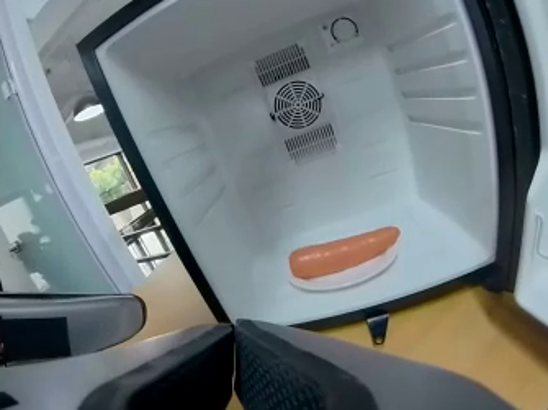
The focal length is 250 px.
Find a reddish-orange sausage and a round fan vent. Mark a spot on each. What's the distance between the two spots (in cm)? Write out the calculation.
Reddish-orange sausage: at (342, 262), depth ≈ 37.1 cm
Round fan vent: at (295, 105), depth ≈ 43.2 cm
Difference across the image ≈ 28.0 cm
Depth difference = 43.2 − 37.1 = 6.1 cm
Distance = √(difference across the image² + depth difference²) = √(28.0² + 6.1²) = 28.7 cm
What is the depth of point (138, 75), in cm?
30.1
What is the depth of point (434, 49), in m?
0.236
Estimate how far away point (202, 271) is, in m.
0.324
